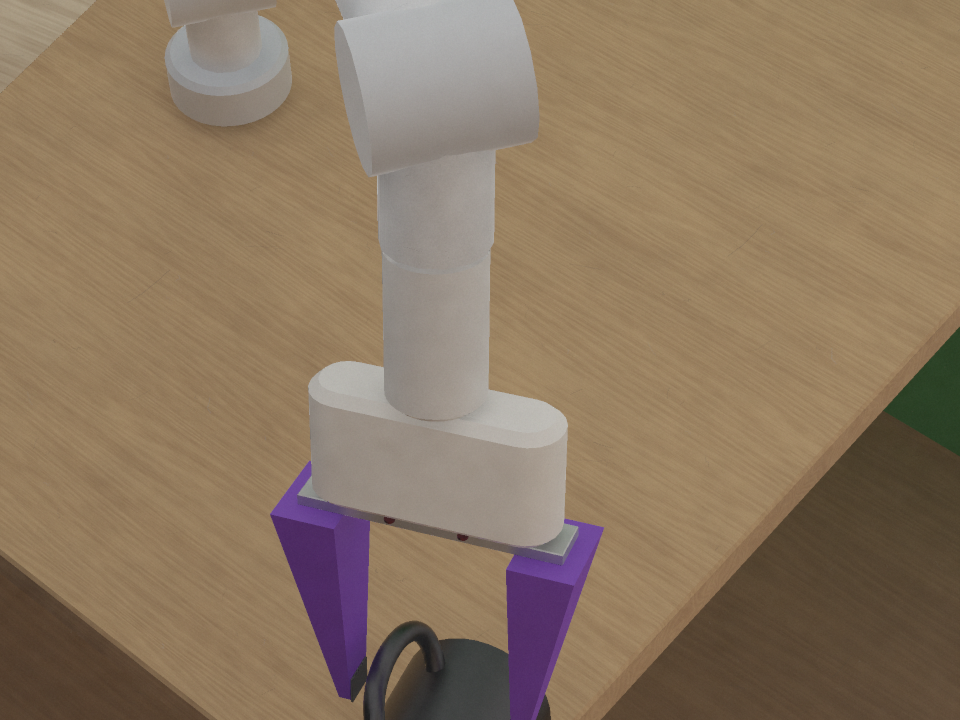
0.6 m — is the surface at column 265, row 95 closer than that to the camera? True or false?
False
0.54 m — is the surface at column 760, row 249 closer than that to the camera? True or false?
False
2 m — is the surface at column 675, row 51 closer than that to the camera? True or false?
True
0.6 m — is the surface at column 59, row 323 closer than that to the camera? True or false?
False
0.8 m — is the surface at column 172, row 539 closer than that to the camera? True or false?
False
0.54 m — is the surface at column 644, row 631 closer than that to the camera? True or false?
False
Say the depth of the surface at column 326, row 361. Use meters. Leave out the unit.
1.28
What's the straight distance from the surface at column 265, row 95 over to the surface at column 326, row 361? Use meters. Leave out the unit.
0.21
